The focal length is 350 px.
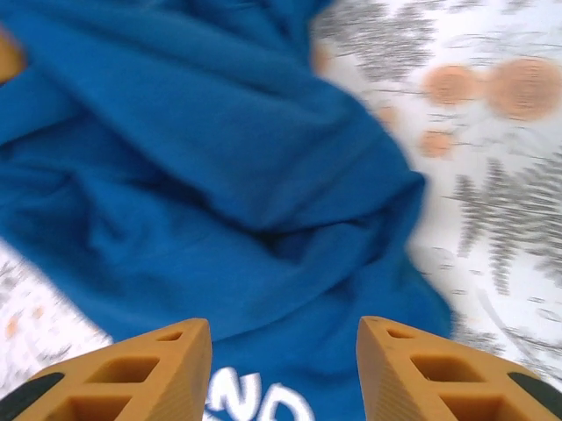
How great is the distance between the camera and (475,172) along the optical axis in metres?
0.21

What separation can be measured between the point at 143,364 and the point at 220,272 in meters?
0.10

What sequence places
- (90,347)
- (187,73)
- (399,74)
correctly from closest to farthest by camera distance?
(187,73) < (399,74) < (90,347)

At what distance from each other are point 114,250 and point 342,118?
0.14 meters

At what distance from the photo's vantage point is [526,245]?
19.0 cm

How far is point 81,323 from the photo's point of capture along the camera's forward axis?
1.014 ft

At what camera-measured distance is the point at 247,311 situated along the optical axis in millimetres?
179

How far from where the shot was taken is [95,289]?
17.1cm

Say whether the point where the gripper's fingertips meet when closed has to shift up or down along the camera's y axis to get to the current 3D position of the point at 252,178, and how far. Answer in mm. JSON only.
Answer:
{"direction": "up", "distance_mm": 51}

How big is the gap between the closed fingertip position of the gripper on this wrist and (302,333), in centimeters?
10.0

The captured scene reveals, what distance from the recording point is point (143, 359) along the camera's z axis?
7.2cm

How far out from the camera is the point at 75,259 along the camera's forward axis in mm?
173

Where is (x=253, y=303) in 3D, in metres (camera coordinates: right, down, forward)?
(-0.015, 0.048, 0.179)

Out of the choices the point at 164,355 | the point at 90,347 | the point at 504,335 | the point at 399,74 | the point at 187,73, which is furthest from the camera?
the point at 90,347

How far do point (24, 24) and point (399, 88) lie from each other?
205 mm

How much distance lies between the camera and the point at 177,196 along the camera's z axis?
182 mm

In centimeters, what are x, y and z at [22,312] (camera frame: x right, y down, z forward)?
(-25.9, 10.3, 34.3)

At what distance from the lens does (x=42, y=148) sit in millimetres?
161

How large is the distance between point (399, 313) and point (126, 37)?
186 mm

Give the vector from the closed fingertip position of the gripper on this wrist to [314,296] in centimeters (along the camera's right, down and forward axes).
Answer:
(1.7, 1.3, 9.2)

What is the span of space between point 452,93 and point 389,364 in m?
0.20

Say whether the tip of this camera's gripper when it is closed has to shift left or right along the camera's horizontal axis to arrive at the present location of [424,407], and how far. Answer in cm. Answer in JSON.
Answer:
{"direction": "right", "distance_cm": 2.2}

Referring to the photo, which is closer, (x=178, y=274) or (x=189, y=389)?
(x=189, y=389)

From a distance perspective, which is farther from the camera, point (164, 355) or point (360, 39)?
point (360, 39)

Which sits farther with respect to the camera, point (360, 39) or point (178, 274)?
point (360, 39)

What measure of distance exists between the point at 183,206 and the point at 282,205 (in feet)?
0.17

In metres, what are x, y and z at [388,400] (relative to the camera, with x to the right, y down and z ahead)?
(0.022, 0.039, 0.070)
